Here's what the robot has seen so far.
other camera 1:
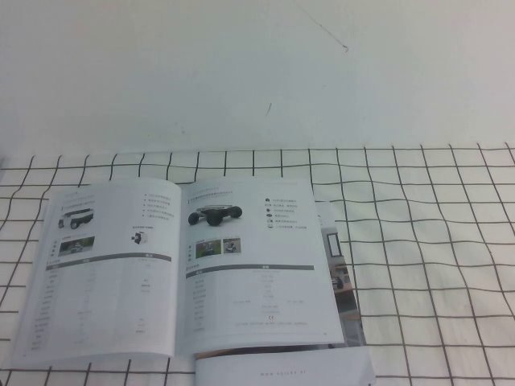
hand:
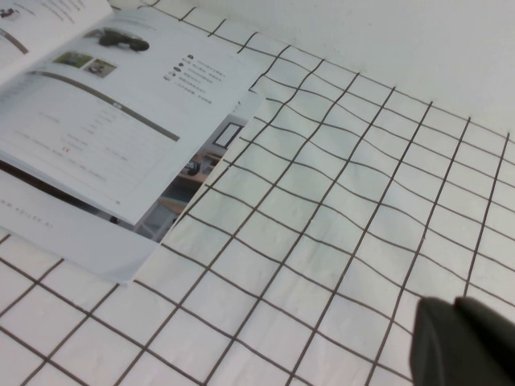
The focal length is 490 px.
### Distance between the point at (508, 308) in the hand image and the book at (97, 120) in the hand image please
40.2 cm

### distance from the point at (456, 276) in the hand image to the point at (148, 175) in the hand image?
28.6 cm

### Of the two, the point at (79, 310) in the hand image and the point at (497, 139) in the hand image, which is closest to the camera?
the point at (79, 310) in the hand image

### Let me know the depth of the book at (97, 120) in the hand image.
46.0 cm

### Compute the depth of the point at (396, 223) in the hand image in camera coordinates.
46.0 cm

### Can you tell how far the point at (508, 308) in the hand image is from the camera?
41.9 cm

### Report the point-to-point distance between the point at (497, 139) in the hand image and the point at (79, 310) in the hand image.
48.8 cm

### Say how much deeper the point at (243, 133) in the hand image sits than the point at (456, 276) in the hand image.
7.6 cm

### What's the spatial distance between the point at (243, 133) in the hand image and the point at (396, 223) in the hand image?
17.9 cm

